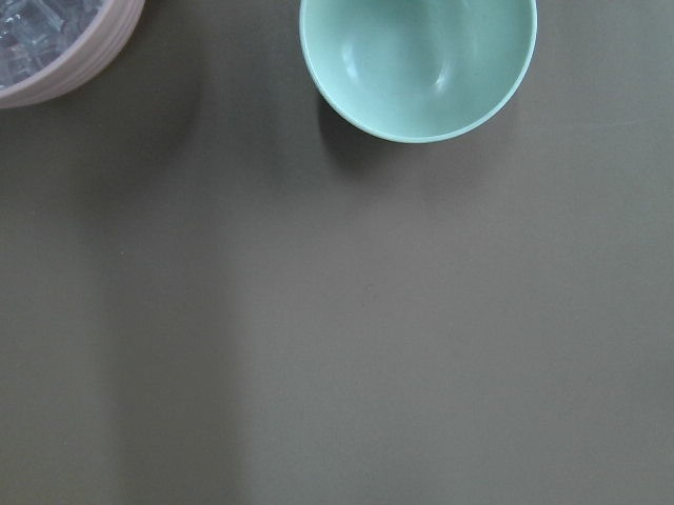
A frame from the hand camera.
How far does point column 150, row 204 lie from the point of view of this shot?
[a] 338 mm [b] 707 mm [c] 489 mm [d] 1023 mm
a
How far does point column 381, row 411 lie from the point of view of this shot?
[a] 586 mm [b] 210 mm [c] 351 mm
c
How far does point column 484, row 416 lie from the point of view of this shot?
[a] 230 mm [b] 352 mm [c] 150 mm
b
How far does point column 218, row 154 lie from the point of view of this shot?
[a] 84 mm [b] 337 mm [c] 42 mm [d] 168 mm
b
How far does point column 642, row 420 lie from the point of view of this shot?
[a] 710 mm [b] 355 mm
b
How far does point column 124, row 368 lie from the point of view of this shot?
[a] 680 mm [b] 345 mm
b
